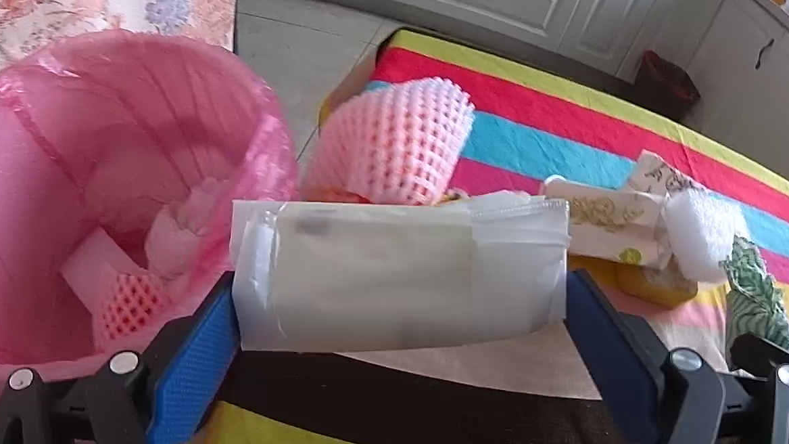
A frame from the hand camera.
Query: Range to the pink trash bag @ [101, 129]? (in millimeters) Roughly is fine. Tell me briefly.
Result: Roughly 264 mm.
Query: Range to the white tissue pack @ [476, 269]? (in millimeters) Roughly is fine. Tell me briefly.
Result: Roughly 106 mm.
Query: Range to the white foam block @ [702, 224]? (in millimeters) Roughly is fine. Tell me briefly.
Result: Roughly 208 mm.
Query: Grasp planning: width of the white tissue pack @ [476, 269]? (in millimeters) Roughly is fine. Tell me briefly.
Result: roughly 39 mm
